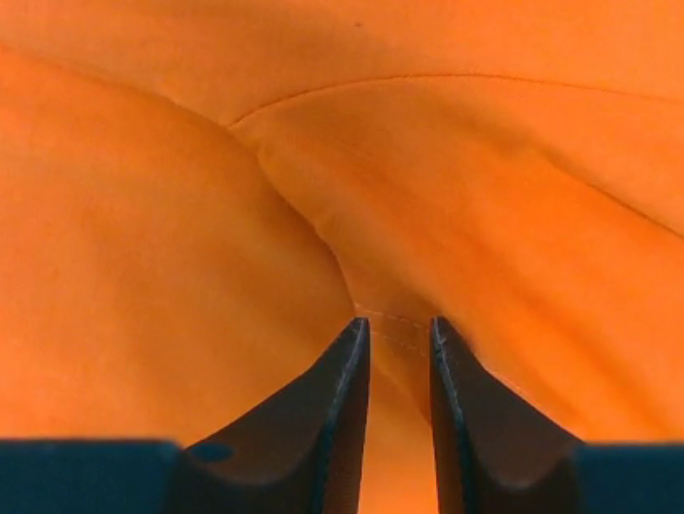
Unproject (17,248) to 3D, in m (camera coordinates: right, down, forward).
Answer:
(-0.078, -0.002, 0.164)

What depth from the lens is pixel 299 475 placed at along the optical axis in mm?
66

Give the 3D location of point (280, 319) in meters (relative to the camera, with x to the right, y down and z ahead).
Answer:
(-0.016, 0.016, 0.171)

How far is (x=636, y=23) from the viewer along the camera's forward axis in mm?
140

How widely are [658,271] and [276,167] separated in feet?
0.338

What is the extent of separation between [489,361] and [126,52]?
11.5 centimetres

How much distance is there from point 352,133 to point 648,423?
11.6cm

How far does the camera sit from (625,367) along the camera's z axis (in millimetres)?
171

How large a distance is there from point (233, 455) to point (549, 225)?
114 mm

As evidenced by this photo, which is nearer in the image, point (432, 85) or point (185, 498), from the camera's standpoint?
point (185, 498)

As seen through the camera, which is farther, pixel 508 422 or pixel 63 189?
pixel 63 189

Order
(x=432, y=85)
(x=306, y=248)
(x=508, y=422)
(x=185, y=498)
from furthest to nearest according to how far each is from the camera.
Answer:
(x=306, y=248) > (x=432, y=85) > (x=508, y=422) > (x=185, y=498)

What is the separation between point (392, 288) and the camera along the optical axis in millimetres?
163

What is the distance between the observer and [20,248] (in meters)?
0.164

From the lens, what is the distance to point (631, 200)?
0.156 meters

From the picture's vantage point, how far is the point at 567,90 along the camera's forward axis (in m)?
0.144

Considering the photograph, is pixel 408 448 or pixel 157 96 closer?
pixel 157 96

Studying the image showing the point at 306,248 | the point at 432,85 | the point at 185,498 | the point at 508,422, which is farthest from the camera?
the point at 306,248

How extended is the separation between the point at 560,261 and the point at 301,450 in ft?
0.359

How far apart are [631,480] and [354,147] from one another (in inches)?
5.01

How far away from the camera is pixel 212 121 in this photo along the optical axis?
0.521 ft

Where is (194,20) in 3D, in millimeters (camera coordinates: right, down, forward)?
(-32, -52, 144)

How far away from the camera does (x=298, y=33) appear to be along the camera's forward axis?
0.467 feet
